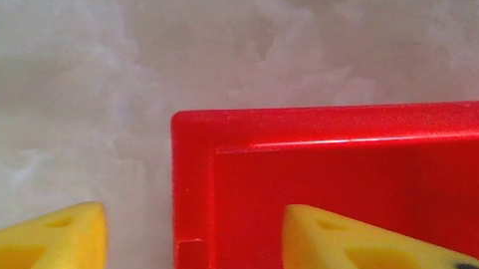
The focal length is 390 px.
end effector approach offset of the red tray located at <424, 171> = 7.0 centimeters
L/R offset from the jaws to the red tray located at <424, 171> = 10.3 centimeters right
